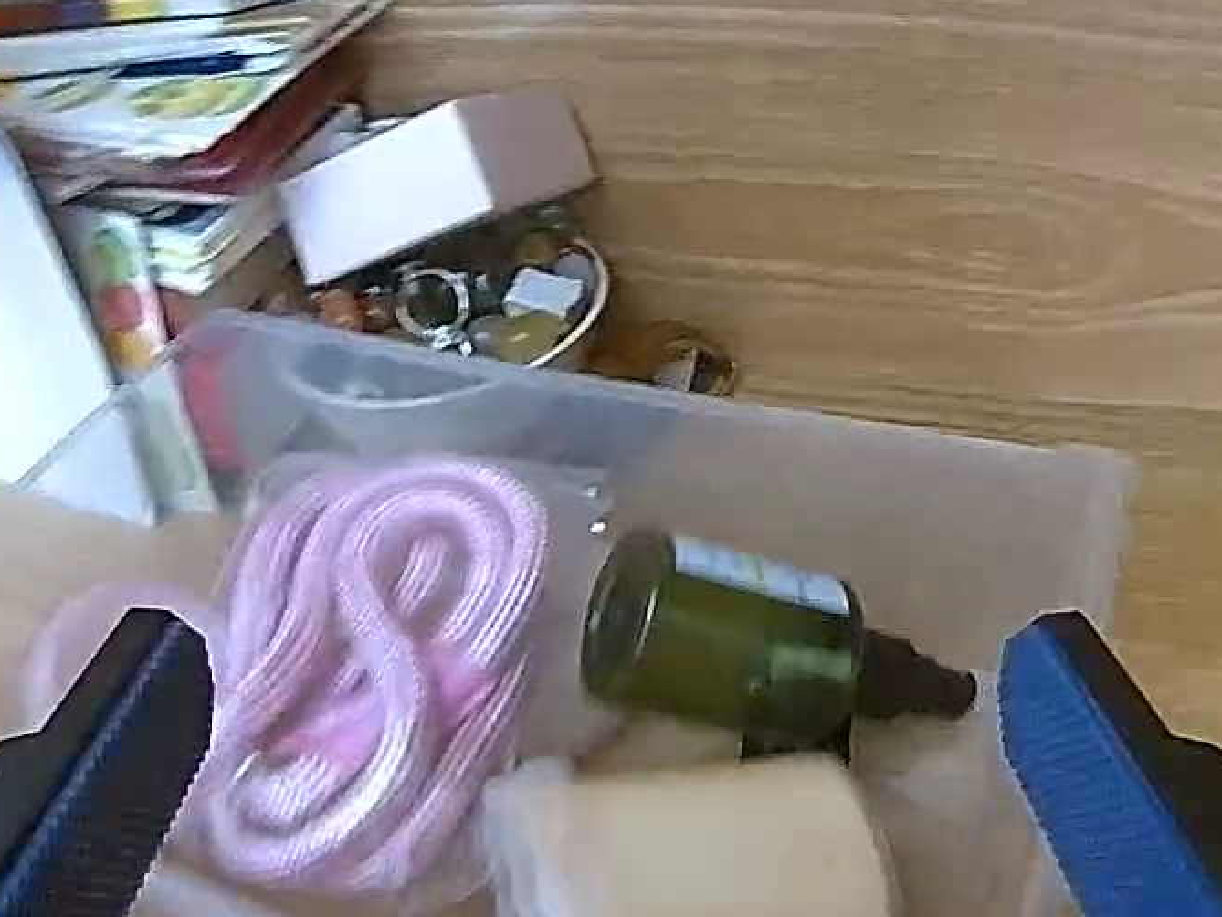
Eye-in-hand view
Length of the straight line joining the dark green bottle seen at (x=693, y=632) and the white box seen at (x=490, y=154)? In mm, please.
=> Roughly 155 mm.
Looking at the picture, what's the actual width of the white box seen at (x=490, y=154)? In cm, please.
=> Roughly 3.4 cm.
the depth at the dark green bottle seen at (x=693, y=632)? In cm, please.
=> It's roughly 22.3 cm from the lens.
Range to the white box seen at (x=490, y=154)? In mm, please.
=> Around 318 mm.
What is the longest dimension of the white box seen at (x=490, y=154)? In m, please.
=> close to 0.098 m
